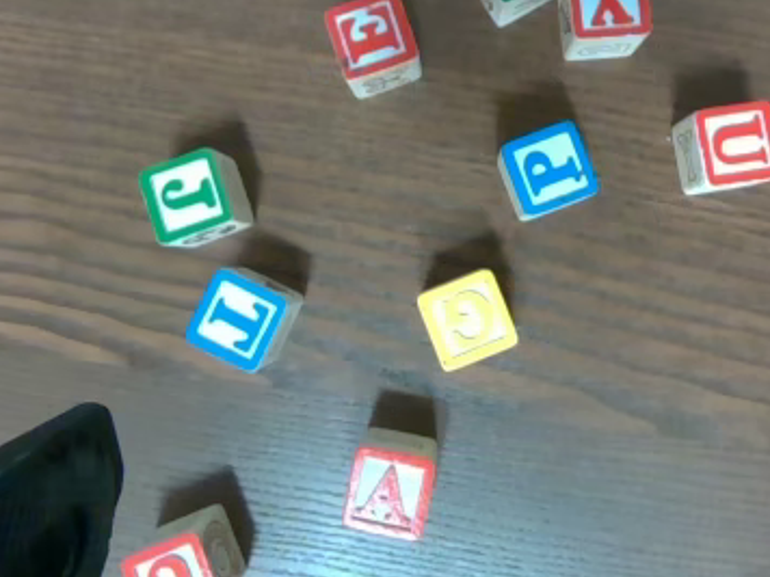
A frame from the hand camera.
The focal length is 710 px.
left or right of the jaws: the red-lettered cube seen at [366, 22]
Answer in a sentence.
From the hand's current position, the red-lettered cube seen at [366, 22] is to the left.

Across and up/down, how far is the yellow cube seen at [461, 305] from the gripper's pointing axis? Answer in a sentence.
In the gripper's frame, pointing the fingers straight at the yellow cube seen at [461, 305] calls for a shift of 0.5 cm right and 7.9 cm down.

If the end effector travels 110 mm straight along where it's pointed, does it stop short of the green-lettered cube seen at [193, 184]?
Yes

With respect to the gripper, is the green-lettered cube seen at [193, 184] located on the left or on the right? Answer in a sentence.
The side of the gripper that the green-lettered cube seen at [193, 184] is on is the left.

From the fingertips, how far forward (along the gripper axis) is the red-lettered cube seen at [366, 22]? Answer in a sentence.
Ignoring sideways offset, the red-lettered cube seen at [366, 22] is ahead of the fingertips along the gripper's axis by 20.3 cm.

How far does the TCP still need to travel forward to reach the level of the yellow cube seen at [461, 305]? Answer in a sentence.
The fingertips would draw level with the yellow cube seen at [461, 305] after a forward move of 14.7 cm.

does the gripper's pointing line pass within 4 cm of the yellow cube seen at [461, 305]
No

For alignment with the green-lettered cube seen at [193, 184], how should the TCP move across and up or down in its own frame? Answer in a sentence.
The alignment correction needed for the green-lettered cube seen at [193, 184] in the gripper's own frame is 9.7 cm left and 4.0 cm down.

